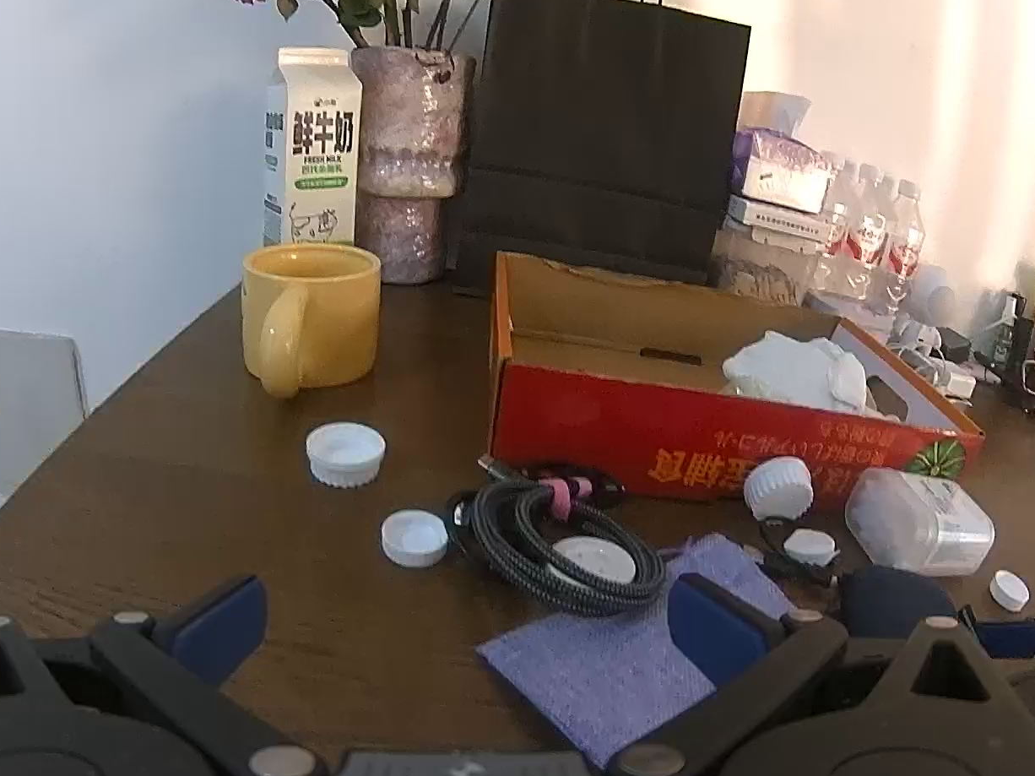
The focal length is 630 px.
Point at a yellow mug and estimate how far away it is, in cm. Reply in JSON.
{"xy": [311, 296], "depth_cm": 37.9}
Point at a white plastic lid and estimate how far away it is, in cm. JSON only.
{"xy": [414, 537], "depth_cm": 28.5}
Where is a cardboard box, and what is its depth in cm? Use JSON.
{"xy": [631, 358], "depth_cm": 53.1}
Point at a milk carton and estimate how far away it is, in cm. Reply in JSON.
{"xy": [316, 91], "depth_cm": 49.5}
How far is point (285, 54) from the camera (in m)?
0.489
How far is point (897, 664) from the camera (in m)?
0.071
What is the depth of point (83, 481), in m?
0.296
